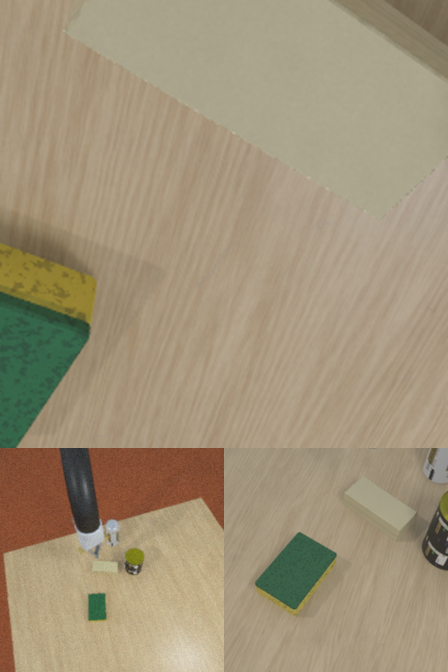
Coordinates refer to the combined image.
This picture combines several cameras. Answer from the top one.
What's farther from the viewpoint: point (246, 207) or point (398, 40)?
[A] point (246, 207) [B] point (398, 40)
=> A
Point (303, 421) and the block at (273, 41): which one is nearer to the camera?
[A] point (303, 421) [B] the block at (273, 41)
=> B
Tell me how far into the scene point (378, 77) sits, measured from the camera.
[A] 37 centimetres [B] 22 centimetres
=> B
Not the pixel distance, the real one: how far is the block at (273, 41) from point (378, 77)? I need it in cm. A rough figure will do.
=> 3 centimetres
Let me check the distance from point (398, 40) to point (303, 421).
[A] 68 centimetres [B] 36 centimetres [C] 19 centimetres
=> C
